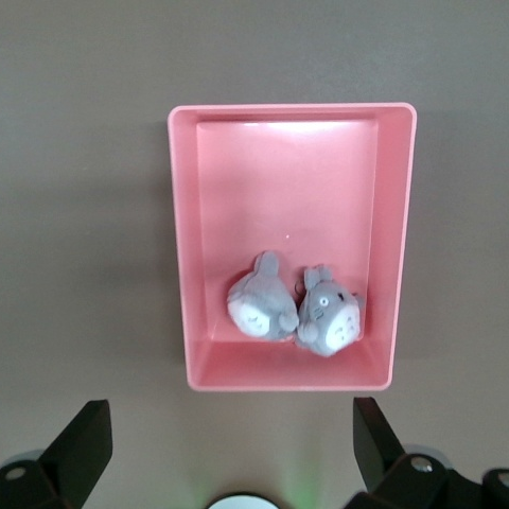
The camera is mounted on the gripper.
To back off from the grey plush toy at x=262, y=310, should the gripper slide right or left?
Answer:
left
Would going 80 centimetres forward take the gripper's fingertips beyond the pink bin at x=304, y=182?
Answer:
Yes.
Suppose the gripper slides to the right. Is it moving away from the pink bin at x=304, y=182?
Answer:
No.
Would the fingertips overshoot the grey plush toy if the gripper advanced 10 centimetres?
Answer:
No.
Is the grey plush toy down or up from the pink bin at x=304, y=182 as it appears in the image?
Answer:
down
